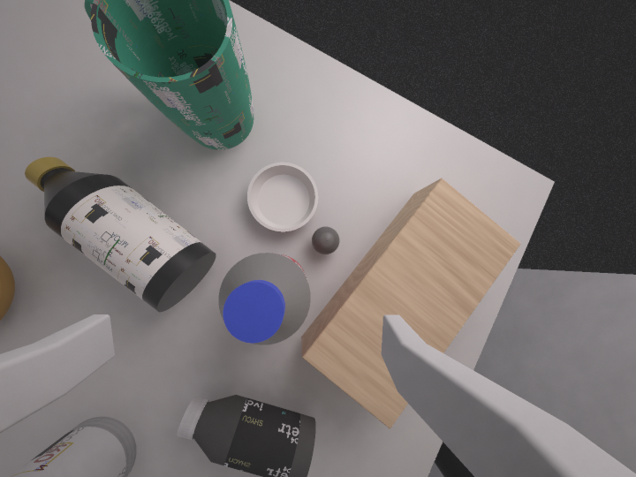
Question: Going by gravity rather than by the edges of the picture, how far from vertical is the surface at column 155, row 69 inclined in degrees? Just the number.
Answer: 3

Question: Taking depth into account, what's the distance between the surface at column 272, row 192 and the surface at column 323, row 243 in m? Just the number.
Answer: 0.08

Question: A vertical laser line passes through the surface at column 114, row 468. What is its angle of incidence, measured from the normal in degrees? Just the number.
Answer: 90

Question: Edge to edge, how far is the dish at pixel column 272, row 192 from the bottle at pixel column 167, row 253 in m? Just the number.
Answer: 0.05

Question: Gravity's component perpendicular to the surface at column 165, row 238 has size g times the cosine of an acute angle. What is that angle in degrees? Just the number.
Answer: 44

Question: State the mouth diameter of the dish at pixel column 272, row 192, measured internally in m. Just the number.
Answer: 0.07

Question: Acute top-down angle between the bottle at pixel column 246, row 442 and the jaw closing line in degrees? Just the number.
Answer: 18

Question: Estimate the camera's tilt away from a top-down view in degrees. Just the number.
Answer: 6

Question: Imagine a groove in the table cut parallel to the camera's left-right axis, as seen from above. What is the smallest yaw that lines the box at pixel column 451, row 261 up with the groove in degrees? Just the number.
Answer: 51

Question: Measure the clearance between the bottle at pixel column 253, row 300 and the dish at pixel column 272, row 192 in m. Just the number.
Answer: 0.02

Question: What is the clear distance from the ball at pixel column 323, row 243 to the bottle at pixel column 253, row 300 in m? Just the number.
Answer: 0.02

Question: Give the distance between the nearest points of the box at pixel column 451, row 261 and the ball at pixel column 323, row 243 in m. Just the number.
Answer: 0.03

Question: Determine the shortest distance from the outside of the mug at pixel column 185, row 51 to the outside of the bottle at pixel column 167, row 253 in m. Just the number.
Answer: 0.07

